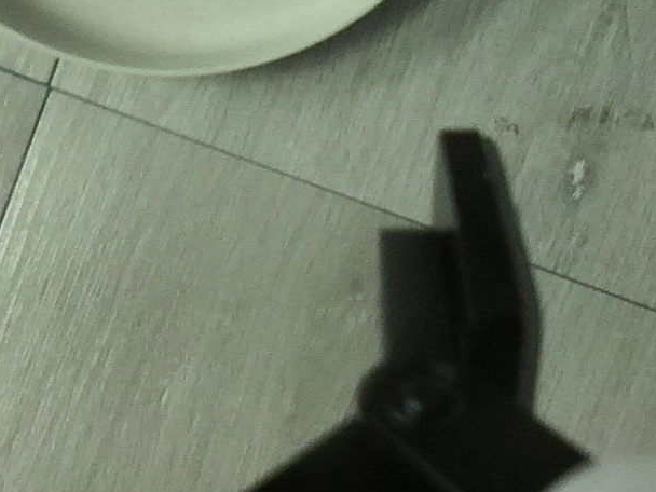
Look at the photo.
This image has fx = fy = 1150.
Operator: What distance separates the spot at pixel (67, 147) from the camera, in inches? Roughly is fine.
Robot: 18 in from the camera.
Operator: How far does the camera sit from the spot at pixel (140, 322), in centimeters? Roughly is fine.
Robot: Its depth is about 47 cm.
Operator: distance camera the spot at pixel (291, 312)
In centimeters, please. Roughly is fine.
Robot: The spot at pixel (291, 312) sits about 47 cm away.
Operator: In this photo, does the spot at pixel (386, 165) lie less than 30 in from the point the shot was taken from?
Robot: yes
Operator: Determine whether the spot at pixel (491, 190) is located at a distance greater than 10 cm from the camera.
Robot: yes
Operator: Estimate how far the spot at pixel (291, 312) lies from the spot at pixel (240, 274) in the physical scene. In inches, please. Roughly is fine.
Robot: Estimated: 1 in.
